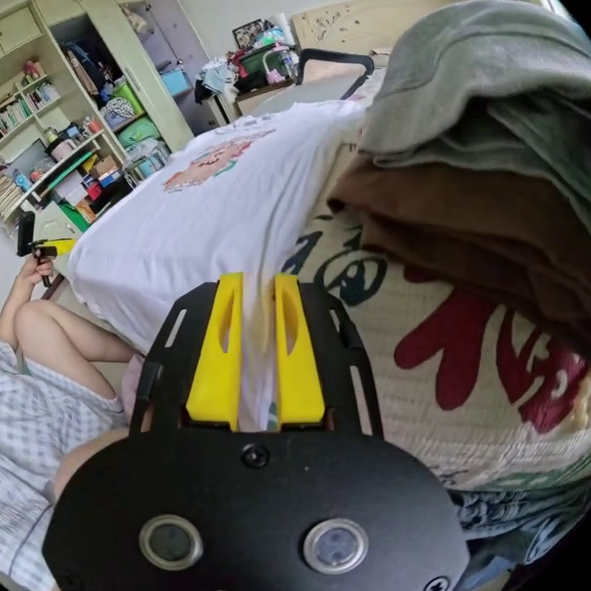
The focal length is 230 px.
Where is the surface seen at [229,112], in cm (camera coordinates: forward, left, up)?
(172.7, 58.8, 179.4)

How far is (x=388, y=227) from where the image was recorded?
6.09 inches

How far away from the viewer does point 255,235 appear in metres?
0.21

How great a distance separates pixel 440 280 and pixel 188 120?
3505mm

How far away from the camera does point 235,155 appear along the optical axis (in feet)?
1.29

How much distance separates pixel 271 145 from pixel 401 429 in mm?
444

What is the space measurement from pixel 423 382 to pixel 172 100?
314.3 cm

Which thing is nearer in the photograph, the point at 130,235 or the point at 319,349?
the point at 319,349

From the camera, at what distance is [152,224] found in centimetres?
30.3

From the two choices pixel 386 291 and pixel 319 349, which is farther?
pixel 386 291

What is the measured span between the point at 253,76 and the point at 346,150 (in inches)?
81.96

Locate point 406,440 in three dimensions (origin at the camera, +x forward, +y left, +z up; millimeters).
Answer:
(130, -79, -99)

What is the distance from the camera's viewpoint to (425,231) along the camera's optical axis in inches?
5.38

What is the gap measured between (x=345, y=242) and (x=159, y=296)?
190mm

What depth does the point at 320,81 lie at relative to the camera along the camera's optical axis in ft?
3.36

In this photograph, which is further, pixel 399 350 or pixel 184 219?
pixel 184 219

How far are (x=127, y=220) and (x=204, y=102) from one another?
7.551ft

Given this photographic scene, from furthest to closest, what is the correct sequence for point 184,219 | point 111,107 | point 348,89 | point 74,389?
point 111,107 → point 348,89 → point 74,389 → point 184,219

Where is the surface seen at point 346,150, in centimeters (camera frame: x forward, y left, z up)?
(29.9, -8.4, 21.5)

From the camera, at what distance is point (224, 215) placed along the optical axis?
248 millimetres

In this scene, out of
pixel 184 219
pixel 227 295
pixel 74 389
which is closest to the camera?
pixel 227 295

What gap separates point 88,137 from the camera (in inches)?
49.51

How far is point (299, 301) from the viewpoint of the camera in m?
0.10
